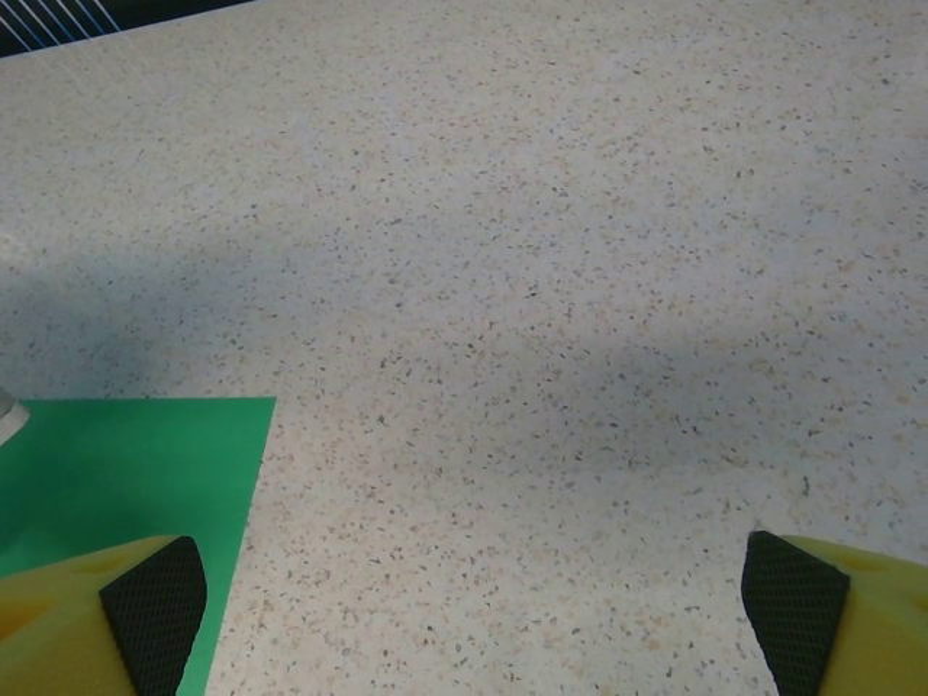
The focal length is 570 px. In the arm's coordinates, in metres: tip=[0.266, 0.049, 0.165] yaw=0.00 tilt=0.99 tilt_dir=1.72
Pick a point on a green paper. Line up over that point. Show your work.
Green paper: at (97, 474)
Where the gripper would land: (558, 626)
Offset right in the picture: about -0.247 m
Offset up in the picture: about 0.079 m
Picture right, in the arm's axes = (cos(yaw), sin(yaw)) = (cos(0.00), sin(0.00)) = (1.000, 0.000)
Picture up, in the arm's axes = (-sin(yaw), cos(yaw)) = (0.000, 1.000)
Move = offset right * picture right + offset up * picture up = -0.247 * (1.000, 0.000) + 0.079 * (0.000, 1.000) = (-0.247, 0.079) m
New position = tip + move = (0.266, 0.049) + (-0.247, 0.079) = (0.019, 0.128) m
Distance to move = sqrt((-0.247)^2 + 0.079^2) = 0.259 m
Lined up before the move (within 0.02 m)? 0.259 >= 0.02, so no
